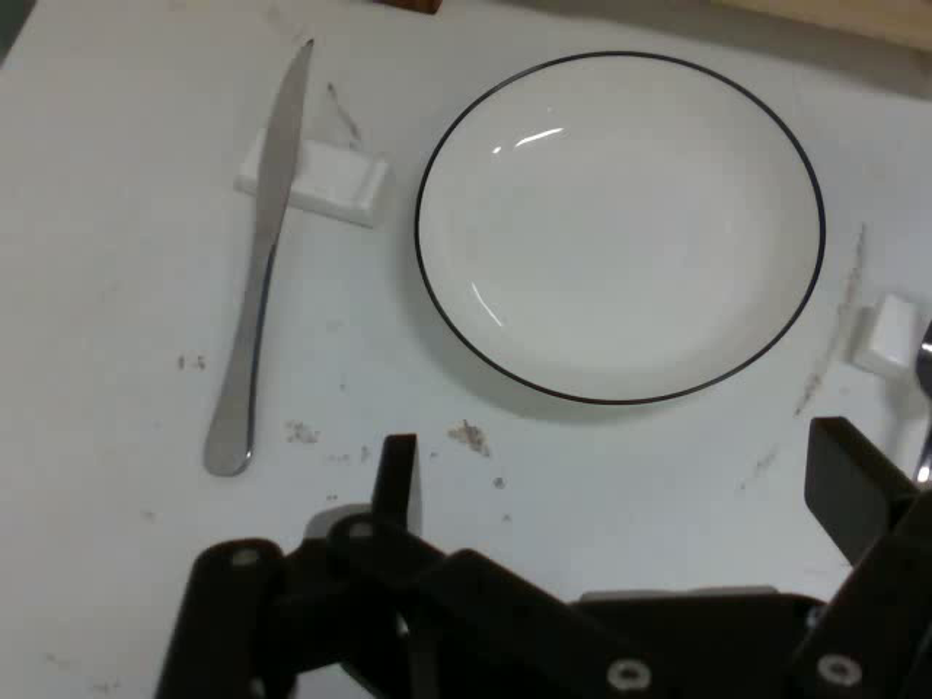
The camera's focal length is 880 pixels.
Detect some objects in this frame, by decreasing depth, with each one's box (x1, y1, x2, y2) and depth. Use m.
1. white plate: [415, 52, 824, 403], 0.429 m
2. silver table knife: [204, 39, 313, 476], 0.403 m

